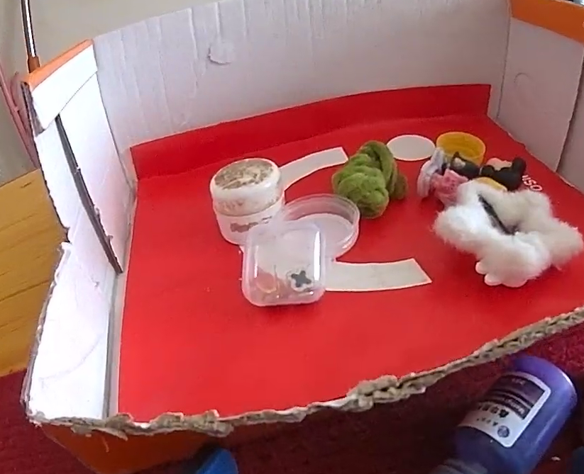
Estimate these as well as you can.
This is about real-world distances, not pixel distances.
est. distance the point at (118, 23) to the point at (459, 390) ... 1234 millimetres.
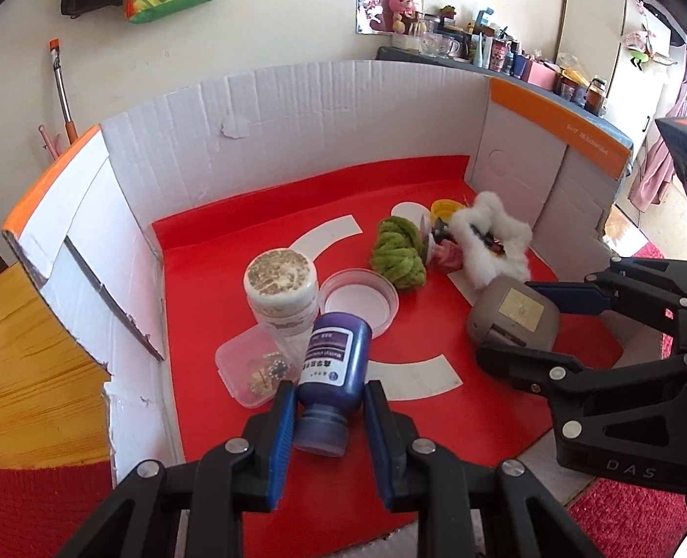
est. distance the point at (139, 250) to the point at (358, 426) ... 154 millimetres.
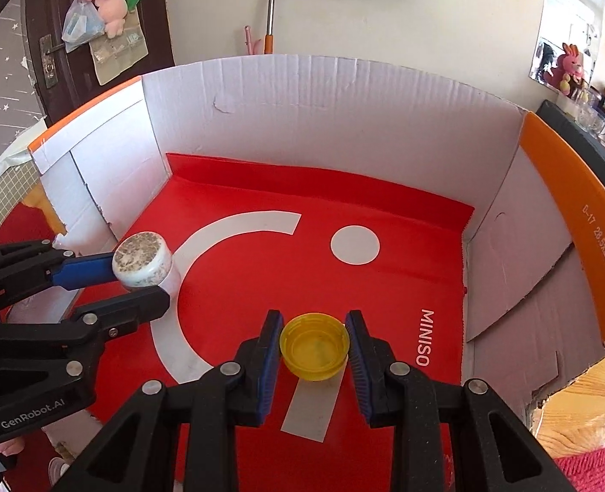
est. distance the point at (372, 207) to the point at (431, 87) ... 88 millimetres.
